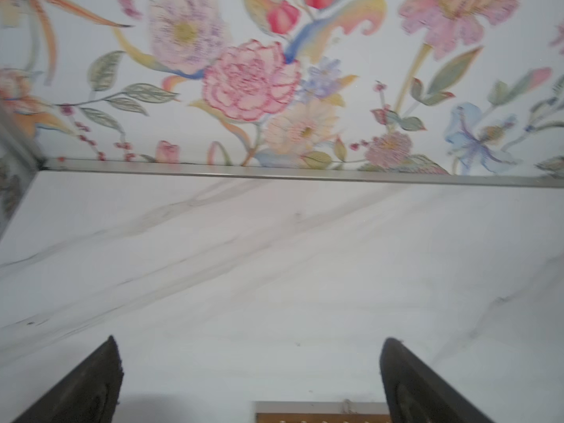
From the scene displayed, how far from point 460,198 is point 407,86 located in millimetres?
241

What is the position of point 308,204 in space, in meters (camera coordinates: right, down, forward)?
(0.045, -0.013, 0.510)

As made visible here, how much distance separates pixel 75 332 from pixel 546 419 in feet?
2.06

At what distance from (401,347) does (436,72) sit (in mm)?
483

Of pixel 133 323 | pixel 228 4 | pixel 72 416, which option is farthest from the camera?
pixel 133 323

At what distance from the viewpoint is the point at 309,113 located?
19.09 inches

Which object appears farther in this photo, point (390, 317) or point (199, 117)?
point (199, 117)

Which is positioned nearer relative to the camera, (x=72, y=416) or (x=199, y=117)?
(x=72, y=416)

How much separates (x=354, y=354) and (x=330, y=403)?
67 millimetres

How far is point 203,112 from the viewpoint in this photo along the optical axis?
0.46 metres

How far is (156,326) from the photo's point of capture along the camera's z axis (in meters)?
0.37

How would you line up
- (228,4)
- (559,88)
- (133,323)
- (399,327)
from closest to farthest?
(228,4) < (133,323) < (399,327) < (559,88)

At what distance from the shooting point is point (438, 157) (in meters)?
0.60

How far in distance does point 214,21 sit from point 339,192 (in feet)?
1.13

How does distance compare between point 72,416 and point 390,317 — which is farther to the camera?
point 390,317

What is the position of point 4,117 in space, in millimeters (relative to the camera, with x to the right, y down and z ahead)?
(-494, -156, 413)

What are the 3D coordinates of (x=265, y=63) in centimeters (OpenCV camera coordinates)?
(-2.8, -21.6, 40.7)

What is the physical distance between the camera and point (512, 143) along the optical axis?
1.908 feet

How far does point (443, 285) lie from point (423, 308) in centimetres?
5.6

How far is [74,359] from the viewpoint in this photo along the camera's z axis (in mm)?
331

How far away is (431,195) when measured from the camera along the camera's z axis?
22.02 inches

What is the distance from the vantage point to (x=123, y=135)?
1.585 feet

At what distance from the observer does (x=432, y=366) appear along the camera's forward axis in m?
0.40
